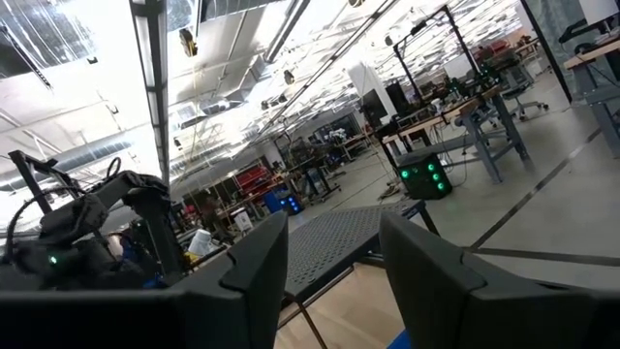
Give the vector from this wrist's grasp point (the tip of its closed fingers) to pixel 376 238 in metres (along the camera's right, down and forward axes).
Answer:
(0.077, 0.068, 0.299)

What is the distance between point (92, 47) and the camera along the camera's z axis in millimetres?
2427

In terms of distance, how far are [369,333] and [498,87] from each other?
3389 mm

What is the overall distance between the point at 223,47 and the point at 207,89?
3.302 ft

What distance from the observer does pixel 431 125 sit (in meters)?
3.192

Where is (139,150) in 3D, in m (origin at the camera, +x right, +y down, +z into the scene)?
(-2.391, -0.302, 4.439)

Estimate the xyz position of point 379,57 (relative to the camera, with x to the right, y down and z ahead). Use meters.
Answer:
(1.052, -1.708, 4.695)

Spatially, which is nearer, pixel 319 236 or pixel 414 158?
pixel 319 236

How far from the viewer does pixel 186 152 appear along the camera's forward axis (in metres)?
4.853

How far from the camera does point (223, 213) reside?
474.8cm

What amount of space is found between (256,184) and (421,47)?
9.826 ft

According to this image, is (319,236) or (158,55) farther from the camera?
(158,55)

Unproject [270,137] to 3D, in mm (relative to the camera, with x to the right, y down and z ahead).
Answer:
(-597, -548, 4953)

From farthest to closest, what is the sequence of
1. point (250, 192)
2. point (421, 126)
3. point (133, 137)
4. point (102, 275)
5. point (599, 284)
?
point (250, 192)
point (133, 137)
point (421, 126)
point (599, 284)
point (102, 275)

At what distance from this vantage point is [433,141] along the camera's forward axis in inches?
148.15

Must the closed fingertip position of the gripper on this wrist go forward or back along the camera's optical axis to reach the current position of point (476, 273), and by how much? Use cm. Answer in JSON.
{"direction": "back", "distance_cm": 4.5}

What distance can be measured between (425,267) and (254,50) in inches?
179.98

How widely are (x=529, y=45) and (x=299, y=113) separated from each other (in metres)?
3.257

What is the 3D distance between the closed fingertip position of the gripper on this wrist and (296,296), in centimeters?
27.5

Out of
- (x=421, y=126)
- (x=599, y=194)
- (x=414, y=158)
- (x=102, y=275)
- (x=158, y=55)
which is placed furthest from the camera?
(x=414, y=158)

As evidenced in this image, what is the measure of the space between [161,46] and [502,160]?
11.948ft

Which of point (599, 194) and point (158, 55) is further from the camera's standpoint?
point (158, 55)

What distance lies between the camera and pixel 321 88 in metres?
4.964

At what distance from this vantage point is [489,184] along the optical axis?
3092 millimetres

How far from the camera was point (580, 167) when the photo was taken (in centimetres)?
253.2

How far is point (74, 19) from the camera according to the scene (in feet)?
7.059

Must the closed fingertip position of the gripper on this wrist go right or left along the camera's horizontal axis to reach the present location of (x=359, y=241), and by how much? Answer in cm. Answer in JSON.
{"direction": "right", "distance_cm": 5.6}
